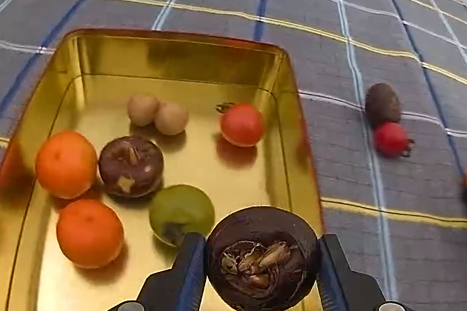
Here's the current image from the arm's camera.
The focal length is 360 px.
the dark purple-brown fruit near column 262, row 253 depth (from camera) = 11 cm
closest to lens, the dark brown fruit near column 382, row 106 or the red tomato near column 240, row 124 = the red tomato
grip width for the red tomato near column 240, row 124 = 3 cm
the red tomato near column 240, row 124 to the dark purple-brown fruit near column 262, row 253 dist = 15 cm
